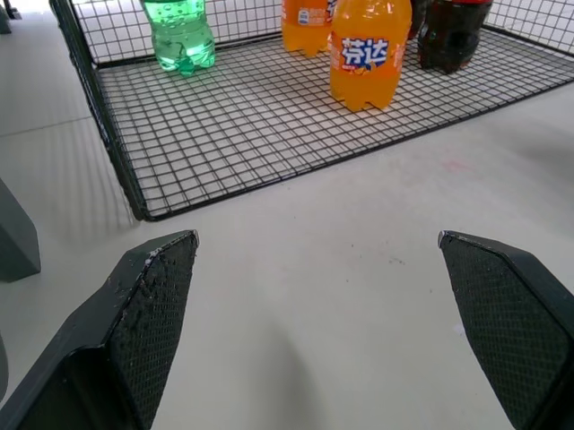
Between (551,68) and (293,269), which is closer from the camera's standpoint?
(293,269)

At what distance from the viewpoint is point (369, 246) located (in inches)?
7.93

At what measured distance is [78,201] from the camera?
0.765ft

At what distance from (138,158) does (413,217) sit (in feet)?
0.679

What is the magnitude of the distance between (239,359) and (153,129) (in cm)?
22.6

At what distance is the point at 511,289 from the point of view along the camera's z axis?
71 mm

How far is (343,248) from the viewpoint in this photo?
0.200 m

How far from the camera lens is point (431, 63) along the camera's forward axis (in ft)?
1.188

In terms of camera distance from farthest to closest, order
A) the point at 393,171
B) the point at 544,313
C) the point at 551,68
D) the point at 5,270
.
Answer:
the point at 551,68, the point at 393,171, the point at 5,270, the point at 544,313

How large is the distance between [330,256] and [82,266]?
0.448 ft

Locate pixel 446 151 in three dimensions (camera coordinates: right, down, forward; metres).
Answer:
(0.123, -0.051, 0.272)

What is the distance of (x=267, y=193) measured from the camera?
23.7cm

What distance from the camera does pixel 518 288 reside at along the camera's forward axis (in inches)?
2.71

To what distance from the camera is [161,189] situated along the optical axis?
0.243m

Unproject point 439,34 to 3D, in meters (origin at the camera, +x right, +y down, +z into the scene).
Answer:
(0.148, -0.178, 0.338)

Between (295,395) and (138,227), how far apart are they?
0.136 meters

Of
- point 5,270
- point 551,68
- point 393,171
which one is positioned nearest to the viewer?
point 5,270

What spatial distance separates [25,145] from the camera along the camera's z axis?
28.4cm

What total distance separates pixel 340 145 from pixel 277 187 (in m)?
0.074

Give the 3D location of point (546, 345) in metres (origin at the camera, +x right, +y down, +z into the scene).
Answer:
(0.046, 0.023, 0.061)

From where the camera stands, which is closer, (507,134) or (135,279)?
(135,279)

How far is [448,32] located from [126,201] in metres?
0.327
